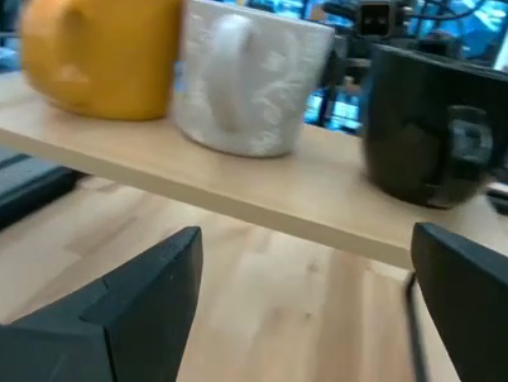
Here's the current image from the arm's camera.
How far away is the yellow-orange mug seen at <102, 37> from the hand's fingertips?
About 0.214 m.

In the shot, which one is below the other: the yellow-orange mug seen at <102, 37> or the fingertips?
The fingertips.

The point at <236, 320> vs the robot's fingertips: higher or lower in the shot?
Lower.

